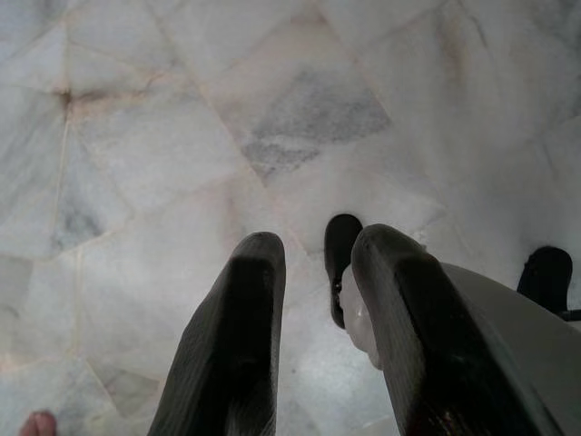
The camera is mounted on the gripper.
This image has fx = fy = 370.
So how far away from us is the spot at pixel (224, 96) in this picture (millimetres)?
That's 667 millimetres.
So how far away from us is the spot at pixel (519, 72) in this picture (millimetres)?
That's 629 millimetres.
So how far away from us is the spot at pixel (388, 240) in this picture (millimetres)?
That's 87 millimetres.
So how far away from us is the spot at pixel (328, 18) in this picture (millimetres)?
That's 648 millimetres.
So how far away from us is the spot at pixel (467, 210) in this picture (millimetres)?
That's 642 millimetres.
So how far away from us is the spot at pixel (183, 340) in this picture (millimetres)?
That's 67 millimetres.
